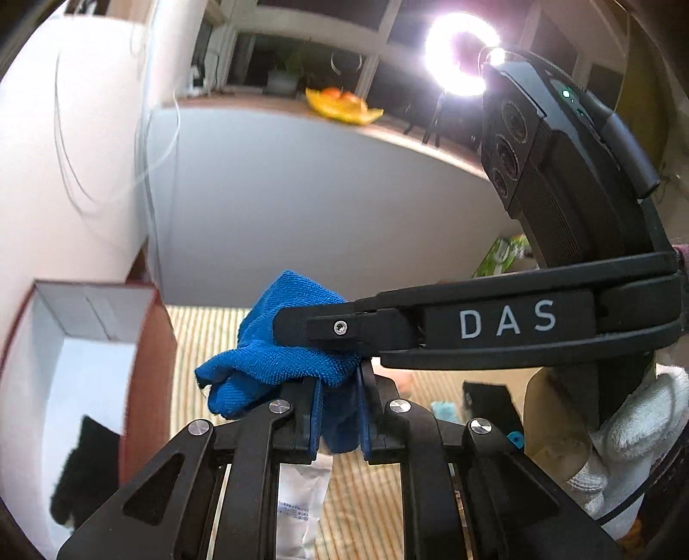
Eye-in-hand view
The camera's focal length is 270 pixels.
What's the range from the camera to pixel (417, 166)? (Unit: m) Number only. 0.627
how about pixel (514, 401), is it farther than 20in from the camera No.
